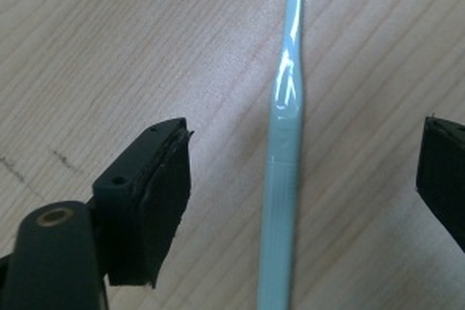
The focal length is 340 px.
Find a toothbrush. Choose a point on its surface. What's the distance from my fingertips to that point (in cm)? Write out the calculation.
Where the fingertips would meet: pixel (296, 143), depth ≈ 11.4 cm
Toothbrush: pixel (285, 136), depth ≈ 13.0 cm
Ahead = object depth − fingertip depth = 13.0 − 11.4 = 1.6 cm
Right of the fingertips ≈ -0.3 cm
Down from the fingertips ≈ -0.1 cm
Straight-line distance = √(ahead² + right² + down²) = √(1.6² + (-0.3)² + (-0.1)²) = 1.6 cm
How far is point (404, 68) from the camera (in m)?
0.13
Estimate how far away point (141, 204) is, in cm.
6.8
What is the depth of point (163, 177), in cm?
7.9
